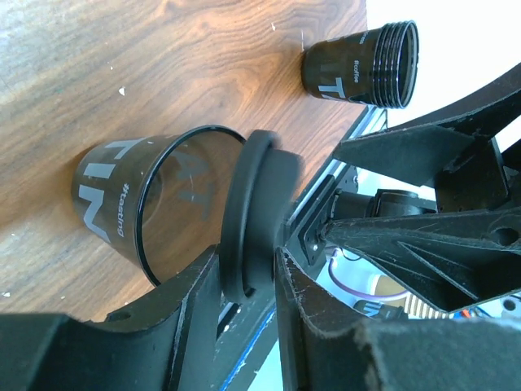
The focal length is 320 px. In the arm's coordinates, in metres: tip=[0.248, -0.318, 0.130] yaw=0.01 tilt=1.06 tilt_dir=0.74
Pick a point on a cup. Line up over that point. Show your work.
Cup: at (158, 199)
Going straight down, the gripper lands at: (113, 209)
Gap right in the image ≈ 0.026 m
Gap up in the image ≈ 0.005 m
Image right, in the arm's axes = (cos(yaw), sin(yaw)) = (cos(0.01), sin(0.01)) = (1.000, 0.010)
Image up, in the arm's axes = (-sin(yaw), cos(yaw)) = (-0.010, 1.000)
Move = gap right × image right + gap up × image up = 0.026 × (1.000, 0.010) + 0.005 × (-0.010, 1.000) = (0.026, 0.005) m
Target = tip + move = (0.248, -0.318) + (0.026, 0.005) = (0.274, -0.313) m
Length of the move = √(0.026² + 0.005²) = 0.026 m
Already lined up (within 0.02 m)? 0.026 ≥ 0.02, so no
